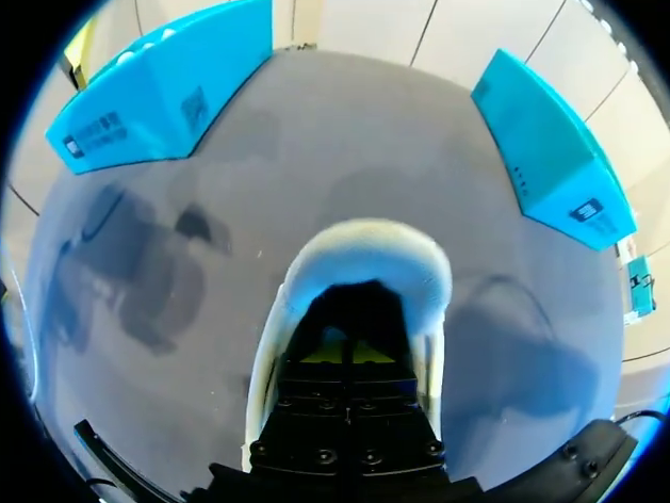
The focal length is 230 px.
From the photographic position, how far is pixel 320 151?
20.8cm

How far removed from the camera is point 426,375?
0.07 m

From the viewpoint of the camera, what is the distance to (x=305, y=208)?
0.18 m

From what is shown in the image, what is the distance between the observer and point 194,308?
14.8 cm

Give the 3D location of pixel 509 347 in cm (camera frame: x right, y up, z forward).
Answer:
(17.2, -9.6, 15.7)

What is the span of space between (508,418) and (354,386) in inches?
8.67

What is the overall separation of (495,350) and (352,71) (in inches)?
16.76

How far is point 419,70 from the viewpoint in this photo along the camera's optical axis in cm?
31.9

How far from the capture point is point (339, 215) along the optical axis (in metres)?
0.18

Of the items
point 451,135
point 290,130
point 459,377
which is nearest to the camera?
point 459,377

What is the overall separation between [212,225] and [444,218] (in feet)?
0.69

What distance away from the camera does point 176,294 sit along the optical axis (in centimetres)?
14.9

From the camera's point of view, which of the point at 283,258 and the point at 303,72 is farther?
the point at 303,72

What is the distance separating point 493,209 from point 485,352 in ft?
0.52

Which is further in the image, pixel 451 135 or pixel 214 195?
pixel 451 135

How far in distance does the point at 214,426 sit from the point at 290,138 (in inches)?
10.84

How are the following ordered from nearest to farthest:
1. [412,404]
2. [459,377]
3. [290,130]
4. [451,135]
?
1. [412,404]
2. [459,377]
3. [290,130]
4. [451,135]

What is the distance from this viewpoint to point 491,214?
0.679 ft

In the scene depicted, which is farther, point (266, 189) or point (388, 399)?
point (266, 189)

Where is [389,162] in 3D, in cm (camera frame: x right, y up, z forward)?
(5.4, 9.1, 21.2)

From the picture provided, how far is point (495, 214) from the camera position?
20.8cm

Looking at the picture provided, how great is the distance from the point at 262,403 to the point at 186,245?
0.15m

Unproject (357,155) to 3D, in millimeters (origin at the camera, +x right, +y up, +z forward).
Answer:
(21, 97, 211)
